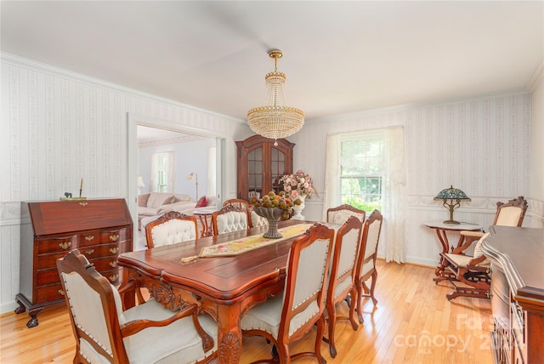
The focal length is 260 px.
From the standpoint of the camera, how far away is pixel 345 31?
2059mm

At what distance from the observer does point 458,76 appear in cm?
299

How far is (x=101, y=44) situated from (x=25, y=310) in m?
2.62

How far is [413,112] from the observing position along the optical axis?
163 inches

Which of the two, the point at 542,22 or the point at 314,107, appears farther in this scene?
the point at 314,107

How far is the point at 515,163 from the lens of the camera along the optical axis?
11.3 feet

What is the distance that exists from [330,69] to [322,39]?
62 centimetres

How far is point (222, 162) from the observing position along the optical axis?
4.80 metres

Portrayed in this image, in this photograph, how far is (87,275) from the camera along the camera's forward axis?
102 centimetres

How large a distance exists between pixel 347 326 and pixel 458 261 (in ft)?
5.18

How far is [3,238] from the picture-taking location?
2.54 m

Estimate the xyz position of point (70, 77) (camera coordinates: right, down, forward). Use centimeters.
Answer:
(-221, -114, 289)

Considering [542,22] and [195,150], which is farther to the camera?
[195,150]

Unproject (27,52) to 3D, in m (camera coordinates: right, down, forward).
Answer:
(-2.25, -1.19, 2.42)

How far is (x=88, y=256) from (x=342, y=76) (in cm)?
329

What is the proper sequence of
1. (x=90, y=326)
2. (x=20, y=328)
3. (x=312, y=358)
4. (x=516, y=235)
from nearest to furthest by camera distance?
(x=90, y=326) < (x=516, y=235) < (x=312, y=358) < (x=20, y=328)

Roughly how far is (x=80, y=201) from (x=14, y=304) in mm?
1147

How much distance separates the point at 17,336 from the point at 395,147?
4.93 metres

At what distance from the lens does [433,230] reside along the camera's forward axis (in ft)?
13.1

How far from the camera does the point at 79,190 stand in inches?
117

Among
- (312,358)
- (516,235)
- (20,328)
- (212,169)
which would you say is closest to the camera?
(516,235)

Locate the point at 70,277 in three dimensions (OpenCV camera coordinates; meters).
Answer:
(-0.87, 0.41, 1.14)

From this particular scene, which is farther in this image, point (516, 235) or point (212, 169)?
point (212, 169)
